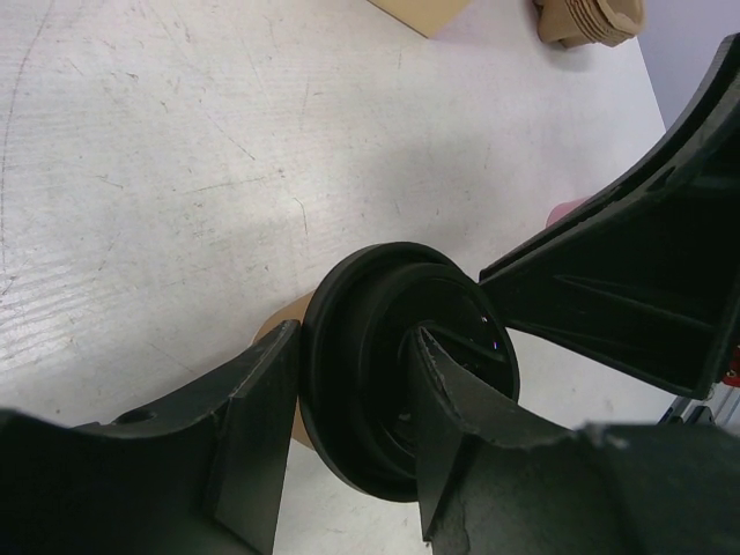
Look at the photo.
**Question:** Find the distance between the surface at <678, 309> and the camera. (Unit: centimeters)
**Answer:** Around 14.0 cm.

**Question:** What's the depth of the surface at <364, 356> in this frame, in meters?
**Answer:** Around 0.133 m.

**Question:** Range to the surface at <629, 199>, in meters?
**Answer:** Around 0.139 m.

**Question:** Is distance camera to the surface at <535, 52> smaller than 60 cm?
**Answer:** Yes.

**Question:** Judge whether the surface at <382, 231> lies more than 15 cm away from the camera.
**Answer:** Yes.

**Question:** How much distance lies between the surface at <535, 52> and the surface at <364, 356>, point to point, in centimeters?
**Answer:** Around 40.6 cm.

